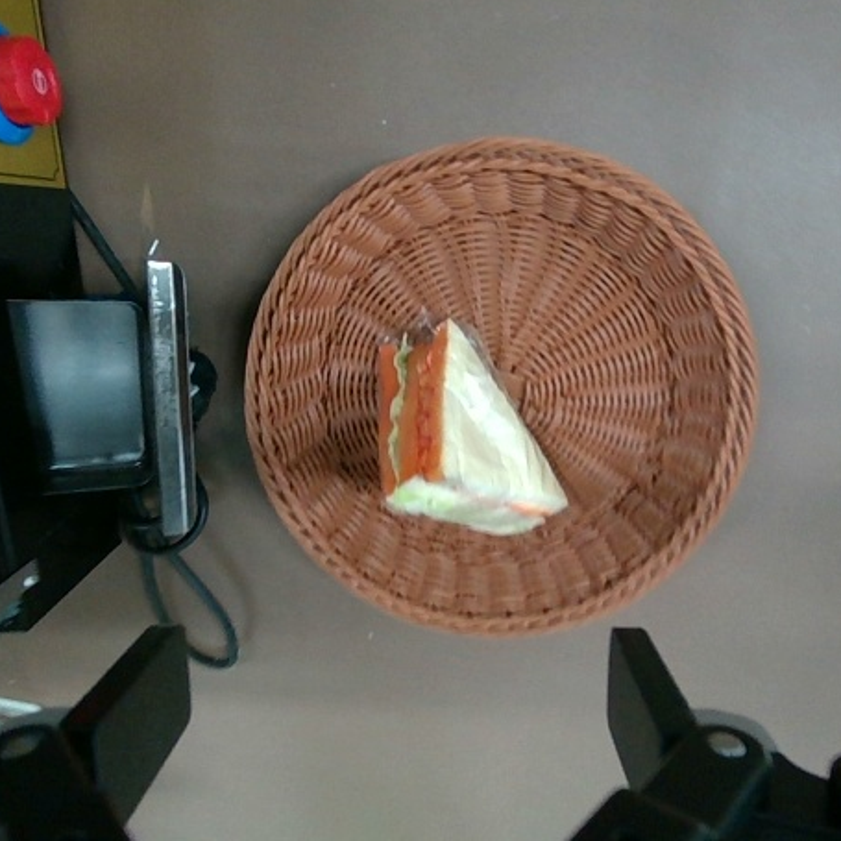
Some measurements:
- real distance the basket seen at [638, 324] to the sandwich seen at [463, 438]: 146 millimetres
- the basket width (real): 289 millimetres
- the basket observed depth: 436 millimetres
